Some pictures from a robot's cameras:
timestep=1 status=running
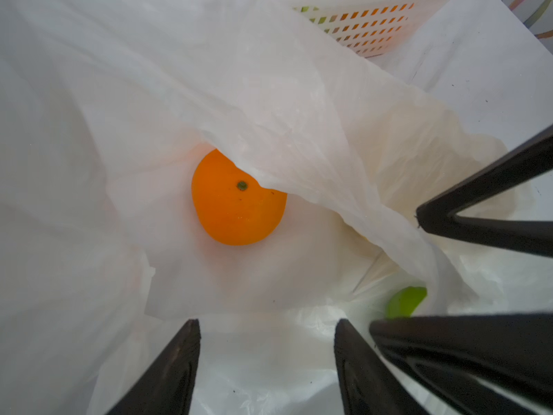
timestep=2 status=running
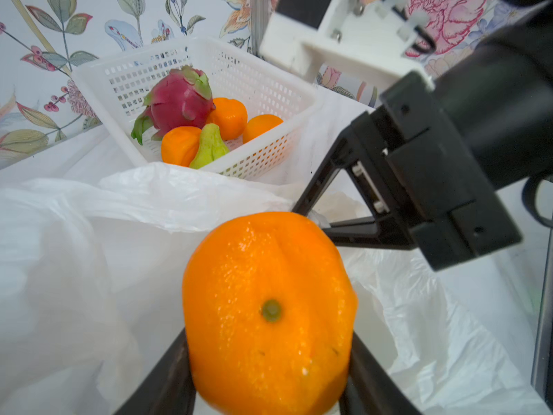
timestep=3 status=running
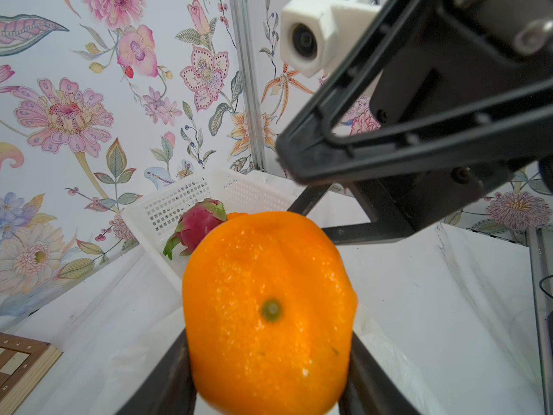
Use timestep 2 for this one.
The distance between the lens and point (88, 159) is 39.4 cm.
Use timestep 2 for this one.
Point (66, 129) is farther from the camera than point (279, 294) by 37.5 cm.
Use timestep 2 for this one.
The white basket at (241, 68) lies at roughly 43.0 cm from the camera.
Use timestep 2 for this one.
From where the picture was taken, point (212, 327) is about 7.1 cm away.
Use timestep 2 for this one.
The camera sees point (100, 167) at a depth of 38.3 cm.
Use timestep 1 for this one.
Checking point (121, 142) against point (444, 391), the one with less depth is point (444, 391).
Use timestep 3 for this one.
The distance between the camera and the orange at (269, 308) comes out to 7.6 cm.
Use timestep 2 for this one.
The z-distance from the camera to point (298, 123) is 30.3 cm.
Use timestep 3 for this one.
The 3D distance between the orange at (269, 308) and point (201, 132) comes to 70.0 cm.
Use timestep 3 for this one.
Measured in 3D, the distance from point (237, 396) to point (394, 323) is 37.3 cm.
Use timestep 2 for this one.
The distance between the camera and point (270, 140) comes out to 27.9 cm.
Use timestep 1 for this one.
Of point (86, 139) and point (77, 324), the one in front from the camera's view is point (77, 324).
